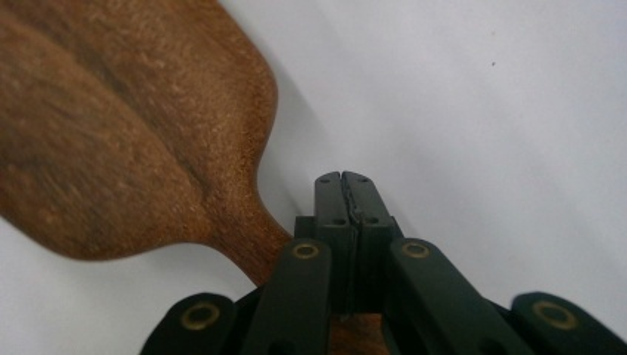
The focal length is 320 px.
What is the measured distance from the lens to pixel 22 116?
9.5 cm

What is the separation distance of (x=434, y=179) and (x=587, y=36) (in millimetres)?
100

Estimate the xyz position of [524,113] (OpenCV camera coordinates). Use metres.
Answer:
(0.089, -0.027, 0.134)

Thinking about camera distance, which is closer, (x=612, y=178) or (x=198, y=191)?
(x=198, y=191)

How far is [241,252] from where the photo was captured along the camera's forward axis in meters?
0.10

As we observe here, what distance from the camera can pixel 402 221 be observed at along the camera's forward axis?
0.406ft

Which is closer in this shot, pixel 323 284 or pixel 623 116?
pixel 323 284

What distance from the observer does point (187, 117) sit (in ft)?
0.32

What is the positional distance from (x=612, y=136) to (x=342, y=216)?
135 mm

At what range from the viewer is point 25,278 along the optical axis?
0.11 meters

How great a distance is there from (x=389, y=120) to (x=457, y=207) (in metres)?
0.04

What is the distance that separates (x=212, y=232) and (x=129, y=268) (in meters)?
0.04

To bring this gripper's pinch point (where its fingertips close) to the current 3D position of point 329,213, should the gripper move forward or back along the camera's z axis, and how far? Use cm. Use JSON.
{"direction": "back", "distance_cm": 3.2}

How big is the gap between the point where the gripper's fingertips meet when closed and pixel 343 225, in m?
0.04

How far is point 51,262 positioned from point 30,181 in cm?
3.4

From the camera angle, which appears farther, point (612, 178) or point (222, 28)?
point (612, 178)

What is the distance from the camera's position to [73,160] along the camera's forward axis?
95mm

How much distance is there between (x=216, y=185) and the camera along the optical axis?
96mm

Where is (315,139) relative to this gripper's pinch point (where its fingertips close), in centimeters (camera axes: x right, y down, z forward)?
(-0.8, -2.1, 1.4)

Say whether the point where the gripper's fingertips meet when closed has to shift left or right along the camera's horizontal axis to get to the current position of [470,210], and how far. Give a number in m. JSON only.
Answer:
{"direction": "right", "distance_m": 0.053}

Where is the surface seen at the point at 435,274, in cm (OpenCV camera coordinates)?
(2.4, 1.9, 6.2)

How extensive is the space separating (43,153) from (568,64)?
201 millimetres

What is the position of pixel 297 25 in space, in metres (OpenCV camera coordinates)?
(-0.006, -0.063, 0.133)

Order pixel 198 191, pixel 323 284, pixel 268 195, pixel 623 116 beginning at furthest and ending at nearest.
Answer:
pixel 623 116, pixel 268 195, pixel 198 191, pixel 323 284

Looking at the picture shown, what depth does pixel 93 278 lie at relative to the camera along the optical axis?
11.4 cm

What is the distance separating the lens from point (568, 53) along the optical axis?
14.0 cm

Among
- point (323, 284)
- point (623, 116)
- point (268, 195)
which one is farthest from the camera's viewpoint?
point (623, 116)
